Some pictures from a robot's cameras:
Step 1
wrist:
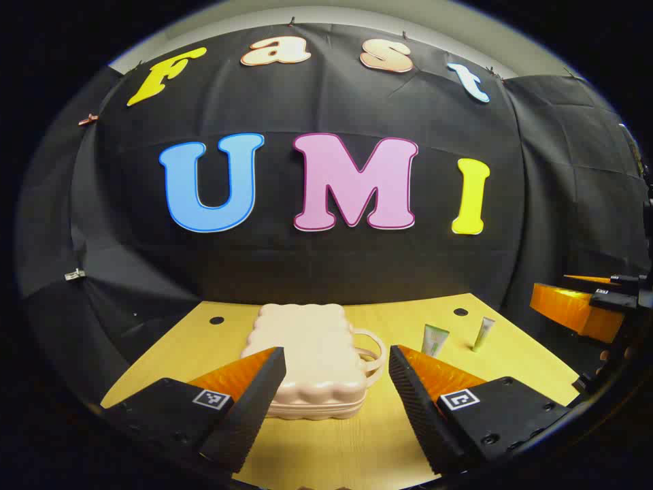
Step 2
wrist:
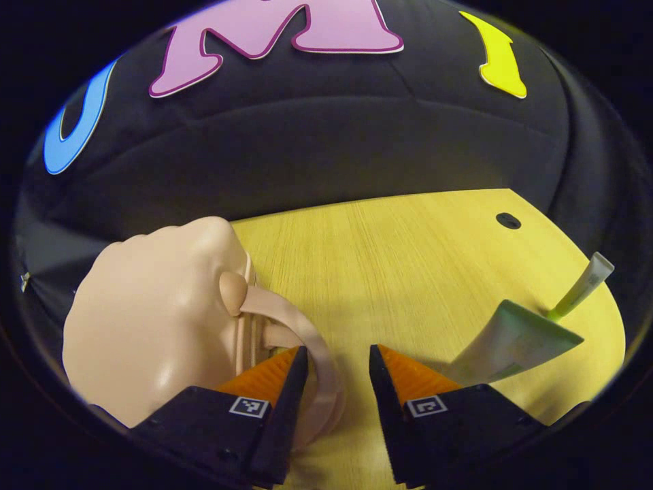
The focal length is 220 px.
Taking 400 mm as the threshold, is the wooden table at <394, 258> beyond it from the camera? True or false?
False.
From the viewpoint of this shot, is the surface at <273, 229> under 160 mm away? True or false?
False.
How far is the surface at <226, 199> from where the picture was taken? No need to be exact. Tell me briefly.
Somewhere near 345 mm.
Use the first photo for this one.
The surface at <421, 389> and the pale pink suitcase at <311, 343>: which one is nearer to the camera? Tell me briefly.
The surface at <421, 389>, I think.
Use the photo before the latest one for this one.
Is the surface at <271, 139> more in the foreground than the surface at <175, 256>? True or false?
True.
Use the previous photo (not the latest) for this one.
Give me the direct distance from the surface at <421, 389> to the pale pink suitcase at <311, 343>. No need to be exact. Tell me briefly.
About 310 mm, straight-line.
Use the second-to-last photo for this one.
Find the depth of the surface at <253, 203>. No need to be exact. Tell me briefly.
573 mm.
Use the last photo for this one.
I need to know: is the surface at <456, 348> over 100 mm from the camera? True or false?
True.
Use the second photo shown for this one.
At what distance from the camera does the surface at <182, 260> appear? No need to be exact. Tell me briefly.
136 mm.
